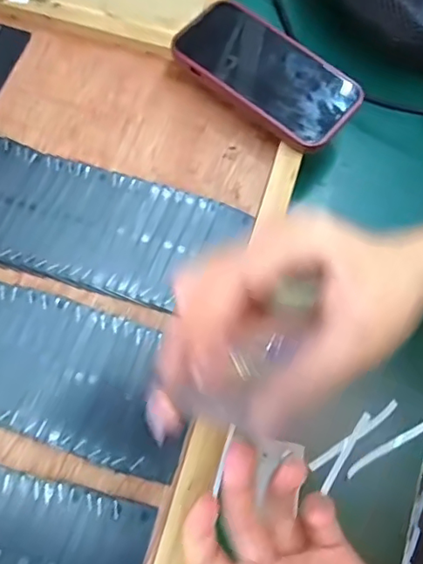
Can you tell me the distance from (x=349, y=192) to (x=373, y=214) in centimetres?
2.8

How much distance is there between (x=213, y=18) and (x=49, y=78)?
5.80 inches

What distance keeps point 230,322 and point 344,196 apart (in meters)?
0.28

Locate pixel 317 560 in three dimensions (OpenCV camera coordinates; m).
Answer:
(0.053, 0.138, 0.275)

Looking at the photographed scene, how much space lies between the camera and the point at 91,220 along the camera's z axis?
39.9 centimetres

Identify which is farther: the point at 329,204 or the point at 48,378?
the point at 329,204

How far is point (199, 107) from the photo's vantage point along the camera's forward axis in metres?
0.45

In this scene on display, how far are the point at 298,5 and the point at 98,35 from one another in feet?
0.63

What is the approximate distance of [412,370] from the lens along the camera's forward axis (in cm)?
40.6

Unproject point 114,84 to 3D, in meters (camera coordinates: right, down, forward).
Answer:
(-0.082, -0.168, 0.452)

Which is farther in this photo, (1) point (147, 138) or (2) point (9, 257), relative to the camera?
(1) point (147, 138)

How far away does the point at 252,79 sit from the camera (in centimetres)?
41.9

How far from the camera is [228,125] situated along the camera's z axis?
0.44m

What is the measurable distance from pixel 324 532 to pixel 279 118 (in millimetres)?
284

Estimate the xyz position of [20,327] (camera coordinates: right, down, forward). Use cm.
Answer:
(-13.1, 3.0, 37.3)

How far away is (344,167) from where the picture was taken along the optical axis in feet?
1.50

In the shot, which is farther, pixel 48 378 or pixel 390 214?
pixel 390 214

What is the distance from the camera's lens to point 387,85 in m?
0.50

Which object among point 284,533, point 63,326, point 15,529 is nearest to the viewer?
point 284,533

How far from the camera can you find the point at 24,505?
0.34 meters

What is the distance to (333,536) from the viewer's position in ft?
0.93

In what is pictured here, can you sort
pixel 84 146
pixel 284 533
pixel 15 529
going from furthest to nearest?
pixel 84 146
pixel 15 529
pixel 284 533
